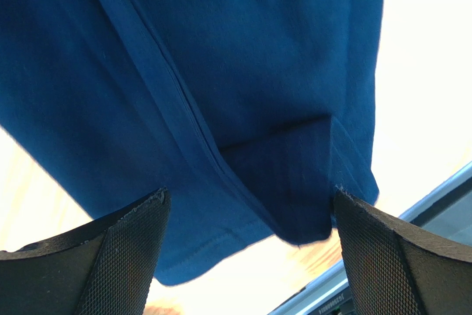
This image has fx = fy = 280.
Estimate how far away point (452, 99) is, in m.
0.16
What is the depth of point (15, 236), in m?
0.17
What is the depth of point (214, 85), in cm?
12.9
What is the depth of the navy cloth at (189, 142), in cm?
14.4
